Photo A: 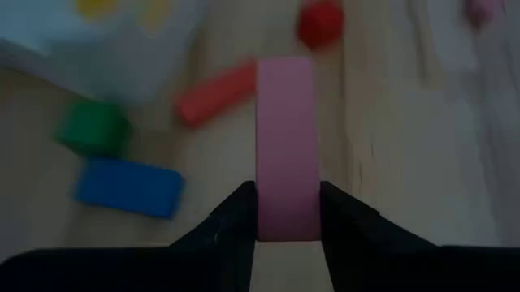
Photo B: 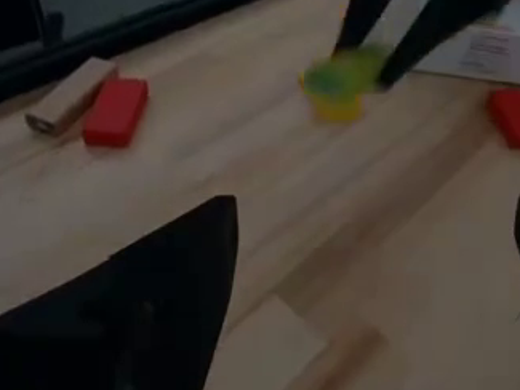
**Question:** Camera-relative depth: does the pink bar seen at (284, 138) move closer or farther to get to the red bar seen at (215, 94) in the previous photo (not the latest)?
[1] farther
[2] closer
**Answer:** [1]

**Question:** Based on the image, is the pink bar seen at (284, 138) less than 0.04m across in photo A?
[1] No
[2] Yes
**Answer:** [2]

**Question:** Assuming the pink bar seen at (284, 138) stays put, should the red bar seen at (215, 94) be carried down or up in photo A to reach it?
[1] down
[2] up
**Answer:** [1]

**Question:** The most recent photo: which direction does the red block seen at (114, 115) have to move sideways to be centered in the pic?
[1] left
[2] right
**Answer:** [2]

